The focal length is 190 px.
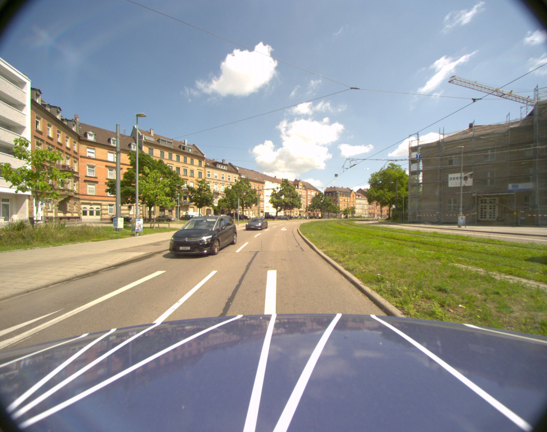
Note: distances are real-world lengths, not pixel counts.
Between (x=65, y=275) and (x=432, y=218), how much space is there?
39991 millimetres

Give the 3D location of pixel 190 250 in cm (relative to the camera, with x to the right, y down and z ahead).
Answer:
(-309, 118, 710)

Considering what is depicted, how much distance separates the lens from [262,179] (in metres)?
78.5

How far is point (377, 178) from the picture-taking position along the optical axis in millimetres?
58240

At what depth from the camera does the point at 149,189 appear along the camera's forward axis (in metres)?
18.3

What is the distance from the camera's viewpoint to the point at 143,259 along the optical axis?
305 inches

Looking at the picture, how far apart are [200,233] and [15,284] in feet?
15.4

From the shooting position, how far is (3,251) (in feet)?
25.4

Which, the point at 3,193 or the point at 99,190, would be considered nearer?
the point at 3,193

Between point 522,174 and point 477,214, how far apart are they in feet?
20.8

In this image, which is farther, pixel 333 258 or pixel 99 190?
pixel 99 190

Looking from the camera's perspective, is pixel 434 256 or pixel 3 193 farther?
pixel 3 193

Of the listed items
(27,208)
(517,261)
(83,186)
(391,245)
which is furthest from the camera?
(83,186)

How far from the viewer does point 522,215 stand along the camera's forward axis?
24.8m

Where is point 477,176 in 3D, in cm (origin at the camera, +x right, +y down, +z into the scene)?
(2894, -592, 2740)

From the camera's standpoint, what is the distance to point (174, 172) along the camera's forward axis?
34.8 meters

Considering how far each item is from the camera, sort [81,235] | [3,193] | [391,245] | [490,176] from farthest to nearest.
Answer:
[490,176] > [3,193] > [81,235] > [391,245]

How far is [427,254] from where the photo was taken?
25.4ft

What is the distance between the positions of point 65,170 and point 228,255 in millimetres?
41210

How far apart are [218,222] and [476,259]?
9.83 meters

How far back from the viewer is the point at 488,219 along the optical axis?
2700cm

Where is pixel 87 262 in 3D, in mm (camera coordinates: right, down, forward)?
(-6641, 1569, 6817)

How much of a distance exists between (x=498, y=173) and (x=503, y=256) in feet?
99.5
